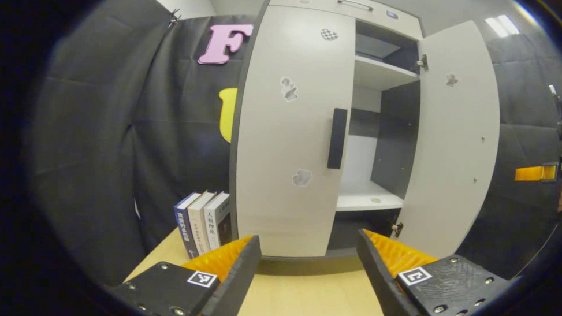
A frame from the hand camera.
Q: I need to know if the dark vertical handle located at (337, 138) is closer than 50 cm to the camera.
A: yep
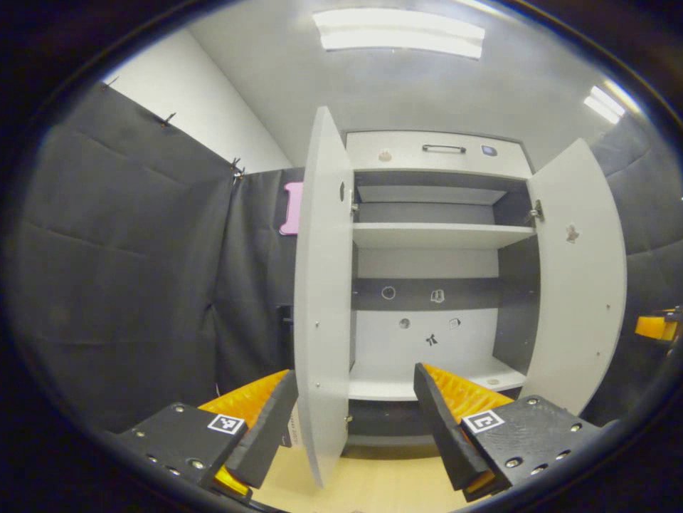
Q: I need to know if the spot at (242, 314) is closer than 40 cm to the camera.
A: nope
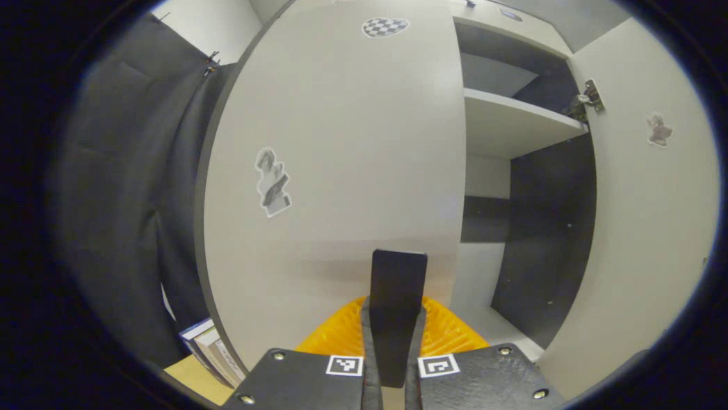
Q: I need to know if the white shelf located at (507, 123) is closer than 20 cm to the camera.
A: nope
